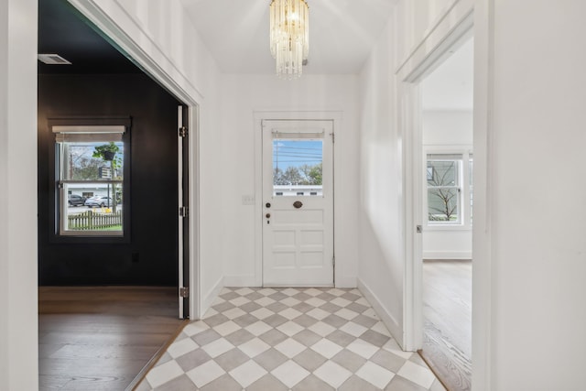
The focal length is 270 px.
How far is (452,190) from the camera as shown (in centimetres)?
499

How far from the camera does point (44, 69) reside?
3.21 metres

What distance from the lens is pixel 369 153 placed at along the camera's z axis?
9.59ft

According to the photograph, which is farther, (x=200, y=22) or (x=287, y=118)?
(x=287, y=118)

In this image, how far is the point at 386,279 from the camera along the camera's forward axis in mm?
2393

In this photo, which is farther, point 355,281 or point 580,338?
point 355,281

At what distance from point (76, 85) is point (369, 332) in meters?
4.26

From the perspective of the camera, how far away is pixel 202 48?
8.52 feet

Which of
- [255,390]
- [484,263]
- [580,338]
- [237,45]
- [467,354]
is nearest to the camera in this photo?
[580,338]

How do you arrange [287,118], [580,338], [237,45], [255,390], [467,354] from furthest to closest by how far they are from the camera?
[287,118] → [237,45] → [467,354] → [255,390] → [580,338]

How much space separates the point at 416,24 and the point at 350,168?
177 cm

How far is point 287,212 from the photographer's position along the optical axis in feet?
11.1

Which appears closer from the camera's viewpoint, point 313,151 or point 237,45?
point 237,45

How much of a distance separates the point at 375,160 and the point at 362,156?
0.52m

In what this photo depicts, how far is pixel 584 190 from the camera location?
0.79m

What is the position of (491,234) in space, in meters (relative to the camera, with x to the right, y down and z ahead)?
(0.82, 0.16, 1.13)

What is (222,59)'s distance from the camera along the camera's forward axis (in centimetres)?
299

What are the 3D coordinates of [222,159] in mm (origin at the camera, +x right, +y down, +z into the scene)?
(-850, -428, 3248)

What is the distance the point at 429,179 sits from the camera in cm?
501

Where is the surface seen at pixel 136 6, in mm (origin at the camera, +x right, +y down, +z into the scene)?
(-830, -1003, 1441)

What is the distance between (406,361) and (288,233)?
184 centimetres

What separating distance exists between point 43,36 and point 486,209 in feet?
12.1

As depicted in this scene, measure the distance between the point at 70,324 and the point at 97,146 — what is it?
207 centimetres
